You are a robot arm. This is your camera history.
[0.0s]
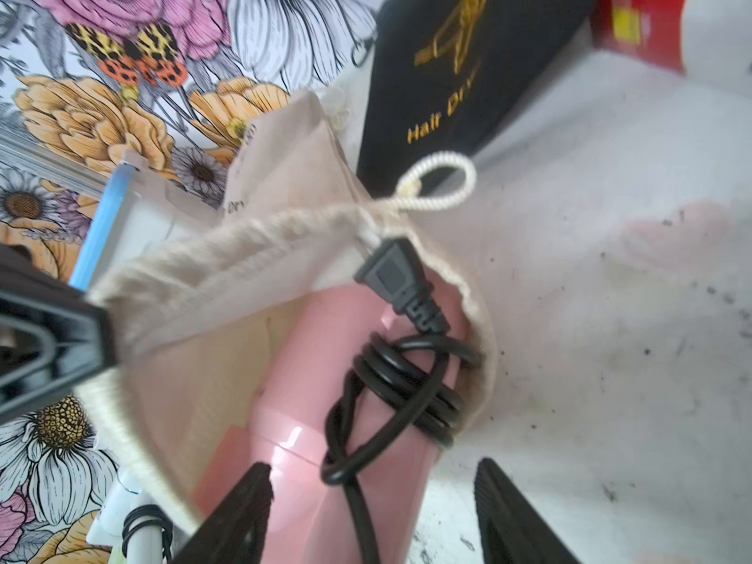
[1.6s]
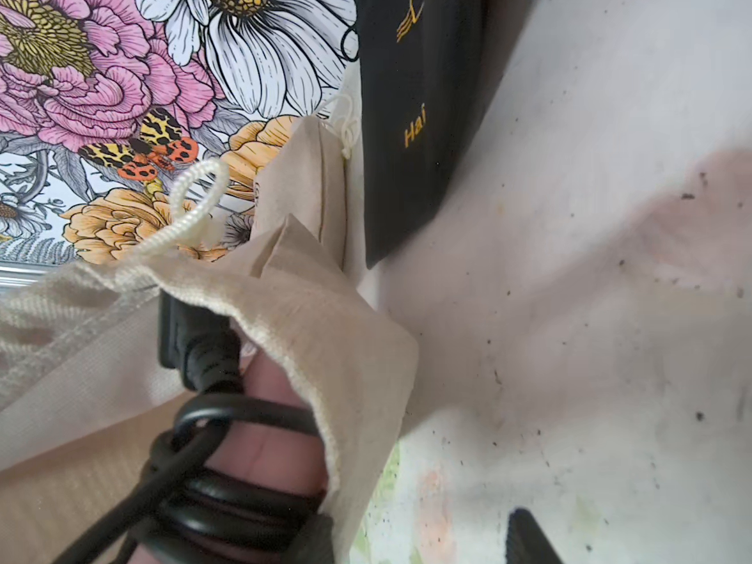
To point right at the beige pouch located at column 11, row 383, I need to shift 124 millimetres to the left and 5 millimetres up.
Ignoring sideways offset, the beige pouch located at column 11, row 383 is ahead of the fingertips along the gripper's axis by 41 millimetres.
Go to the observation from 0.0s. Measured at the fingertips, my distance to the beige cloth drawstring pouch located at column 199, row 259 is 80 millimetres.
